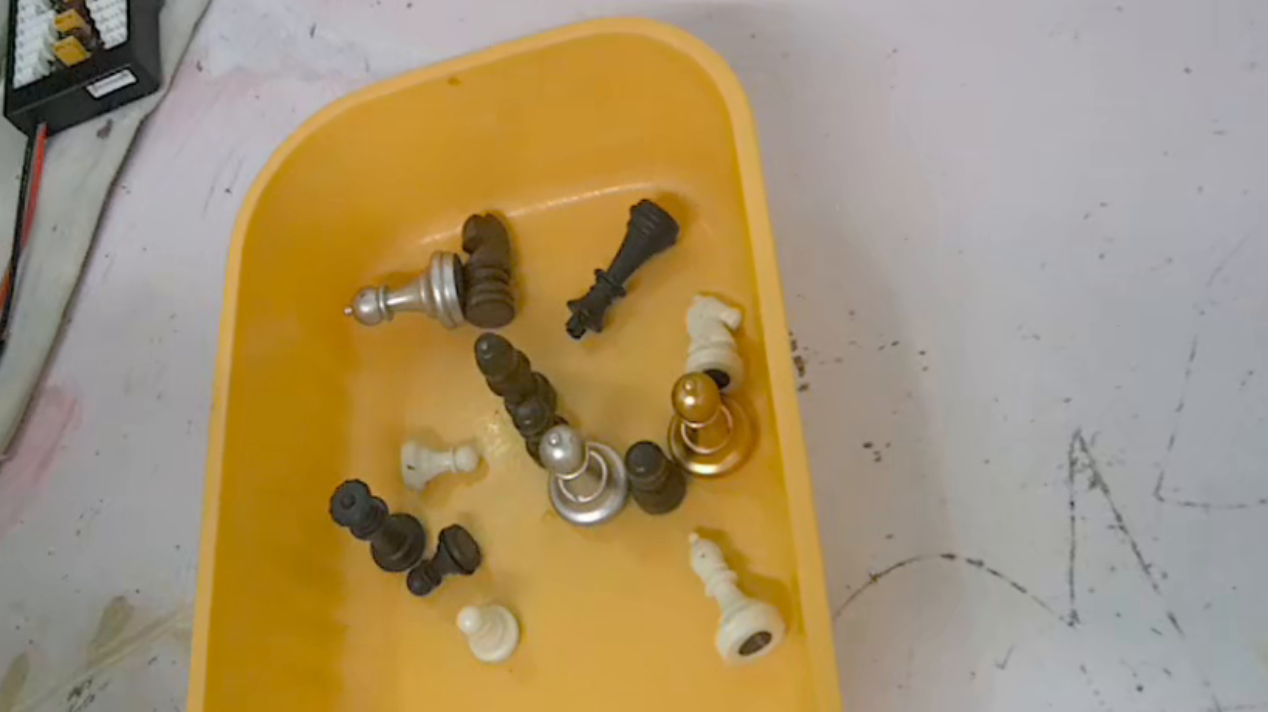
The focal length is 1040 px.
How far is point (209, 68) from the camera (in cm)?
46.1
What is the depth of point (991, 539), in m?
0.284
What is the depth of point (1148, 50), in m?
0.318
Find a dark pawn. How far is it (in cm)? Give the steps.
Position in the image: (654, 229)
Endpoints: (578, 339), (663, 210)
Size in pixels = sqrt((663 - 578)^2 + (339 - 210)^2) = 154 px
Physical size: about 4.7 cm
Depth = focal length * physical size / size in pixels = 1040 * 4.7 / 154 = 31.7 cm
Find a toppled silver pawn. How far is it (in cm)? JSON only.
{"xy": [426, 294], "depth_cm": 34.6}
